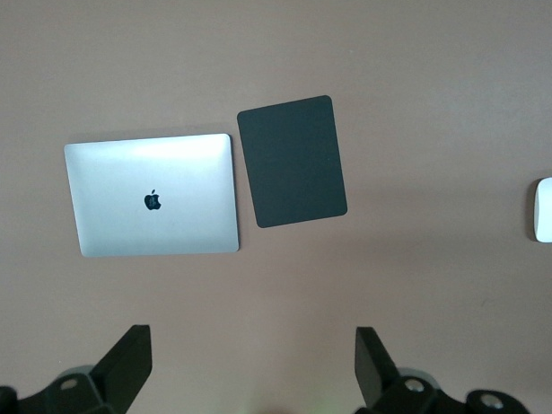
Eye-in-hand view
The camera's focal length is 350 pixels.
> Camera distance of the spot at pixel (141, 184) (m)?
Roughly 0.624 m from the viewpoint.
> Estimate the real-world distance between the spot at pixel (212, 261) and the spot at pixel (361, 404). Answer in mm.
I'd say 412 mm.
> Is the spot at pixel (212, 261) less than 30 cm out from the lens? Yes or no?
No
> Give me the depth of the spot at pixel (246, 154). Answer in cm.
Its depth is about 61.1 cm.
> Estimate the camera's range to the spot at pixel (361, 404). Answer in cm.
About 68.2 cm from the camera.
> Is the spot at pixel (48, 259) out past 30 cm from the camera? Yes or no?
Yes
